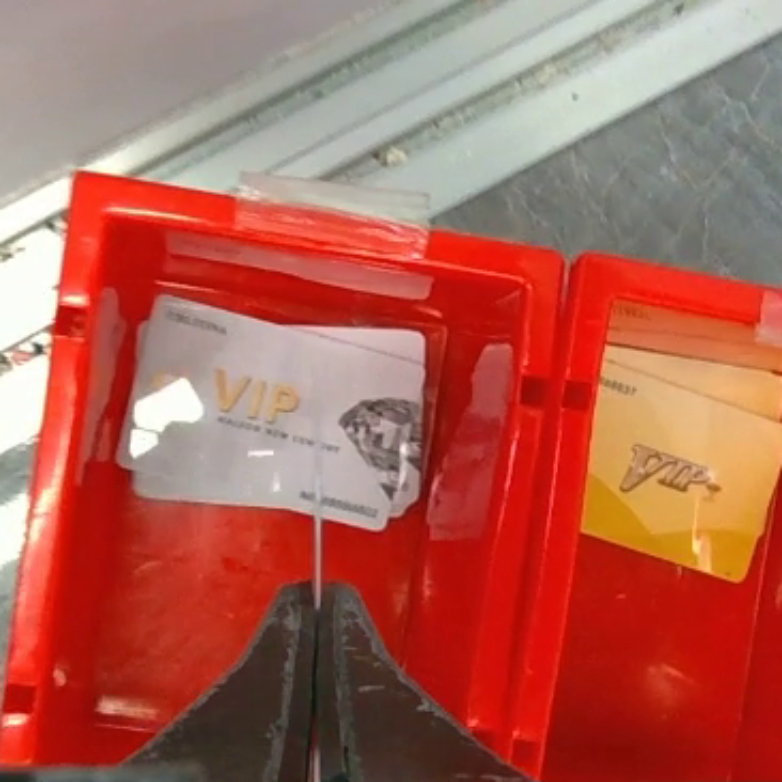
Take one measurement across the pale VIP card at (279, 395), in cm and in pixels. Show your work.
Real size ≈ 5.5 cm
Edge pixels: (264, 505), (289, 327)
Size in pixels = √((289 - 264)² + (505 - 327)²) = 180 px
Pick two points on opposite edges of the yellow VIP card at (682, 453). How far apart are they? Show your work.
Real size ≈ 5.4 cm
Edge pixels: (648, 554), (702, 394)
Size in pixels = √((702 - 648)² + (554 - 394)²) = 169 px
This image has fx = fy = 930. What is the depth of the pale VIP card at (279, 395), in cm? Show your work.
Depth = focal length × real size / size in pixels = 930 × 5.5 / 180 = 28.4 cm
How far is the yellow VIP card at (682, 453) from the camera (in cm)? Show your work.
Depth = focal length × real size / size in pixels = 930 × 5.4 / 169 = 29.7 cm
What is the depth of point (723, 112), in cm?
30.5
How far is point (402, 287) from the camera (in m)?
0.243
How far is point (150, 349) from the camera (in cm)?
27.8
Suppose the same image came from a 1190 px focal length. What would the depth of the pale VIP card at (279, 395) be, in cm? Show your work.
Depth = focal length × real size / size in pixels = 1190 × 5.5 / 180 = 36.4 cm
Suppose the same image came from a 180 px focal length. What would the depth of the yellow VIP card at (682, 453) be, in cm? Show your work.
Depth = focal length × real size / size in pixels = 180 × 5.4 / 169 = 5.8 cm
